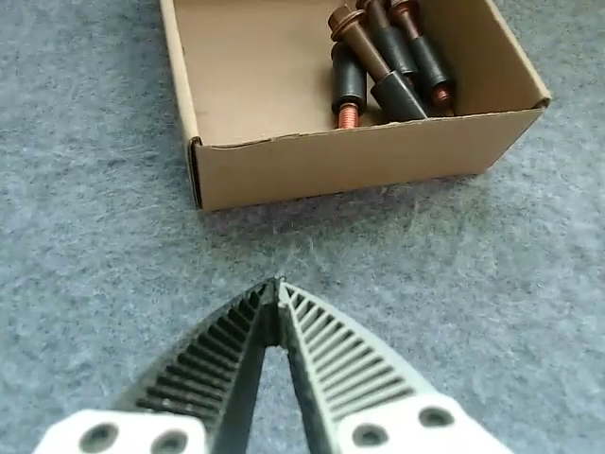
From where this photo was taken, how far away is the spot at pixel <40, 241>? 175 mm.
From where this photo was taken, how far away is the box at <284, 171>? 174 mm.
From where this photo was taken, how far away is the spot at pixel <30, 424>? 146 mm.
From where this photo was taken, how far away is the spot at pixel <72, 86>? 212 mm.
